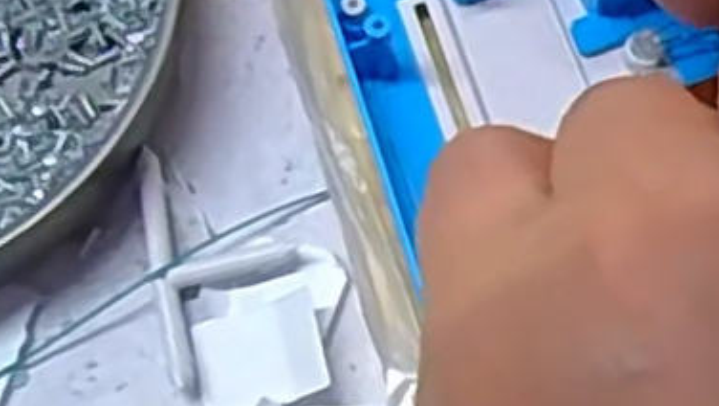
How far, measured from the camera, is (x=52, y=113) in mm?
272

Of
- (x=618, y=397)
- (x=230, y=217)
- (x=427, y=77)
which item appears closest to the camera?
(x=618, y=397)

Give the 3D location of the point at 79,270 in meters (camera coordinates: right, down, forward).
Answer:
(-0.060, 0.014, 0.262)

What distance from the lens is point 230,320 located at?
0.250m

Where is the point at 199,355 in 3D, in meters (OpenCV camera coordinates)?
(-0.033, 0.031, 0.250)

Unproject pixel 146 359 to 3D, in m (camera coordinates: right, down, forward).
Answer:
(-0.044, 0.032, 0.252)

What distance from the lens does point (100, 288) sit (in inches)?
10.19

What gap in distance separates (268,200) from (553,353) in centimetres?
14.0

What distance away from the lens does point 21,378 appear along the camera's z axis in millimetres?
252

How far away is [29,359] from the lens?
0.254m

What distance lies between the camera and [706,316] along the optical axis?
0.123 meters

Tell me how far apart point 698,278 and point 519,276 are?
0.068 ft

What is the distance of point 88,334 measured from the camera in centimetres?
25.5

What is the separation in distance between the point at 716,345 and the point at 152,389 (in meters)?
0.152

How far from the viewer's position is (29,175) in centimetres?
26.5

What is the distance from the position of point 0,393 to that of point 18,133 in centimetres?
5.8

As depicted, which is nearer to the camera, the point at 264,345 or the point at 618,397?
the point at 618,397

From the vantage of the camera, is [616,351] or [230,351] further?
[230,351]

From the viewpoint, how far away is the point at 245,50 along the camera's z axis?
0.916 feet

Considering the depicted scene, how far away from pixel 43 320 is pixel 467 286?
0.455 ft

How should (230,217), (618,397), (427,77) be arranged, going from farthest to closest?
(230,217), (427,77), (618,397)

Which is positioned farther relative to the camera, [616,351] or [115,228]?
[115,228]
